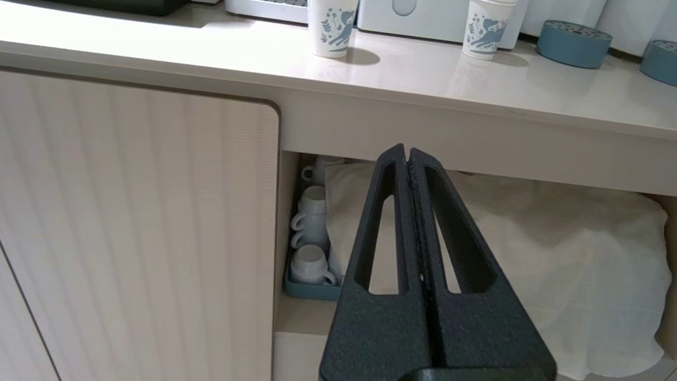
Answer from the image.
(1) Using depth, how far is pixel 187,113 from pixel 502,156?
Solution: 41.0 centimetres
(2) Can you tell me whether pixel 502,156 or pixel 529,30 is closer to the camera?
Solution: pixel 502,156
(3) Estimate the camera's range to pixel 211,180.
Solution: 60.9 centimetres
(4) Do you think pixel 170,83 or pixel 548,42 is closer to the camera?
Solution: pixel 170,83
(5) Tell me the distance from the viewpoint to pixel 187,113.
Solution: 55.2 centimetres
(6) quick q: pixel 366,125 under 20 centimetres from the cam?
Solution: nope
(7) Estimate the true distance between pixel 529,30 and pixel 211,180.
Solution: 64.1 centimetres
